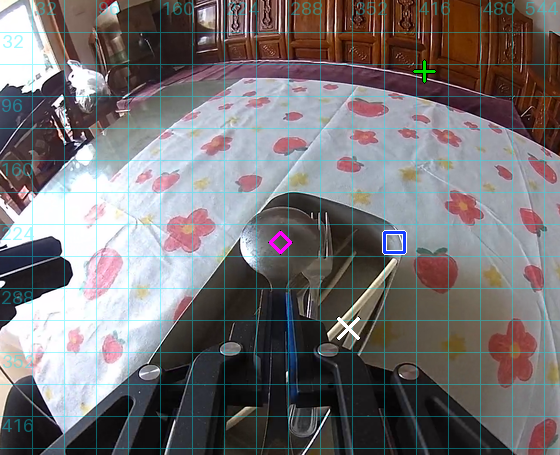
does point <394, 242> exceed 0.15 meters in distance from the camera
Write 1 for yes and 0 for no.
1

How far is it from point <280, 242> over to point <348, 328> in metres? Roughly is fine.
0.12

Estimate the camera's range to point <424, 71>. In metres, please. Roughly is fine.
0.85

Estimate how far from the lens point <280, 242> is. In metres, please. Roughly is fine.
0.14

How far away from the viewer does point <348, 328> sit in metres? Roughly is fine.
0.20

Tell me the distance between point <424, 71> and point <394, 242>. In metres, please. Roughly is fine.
1.09

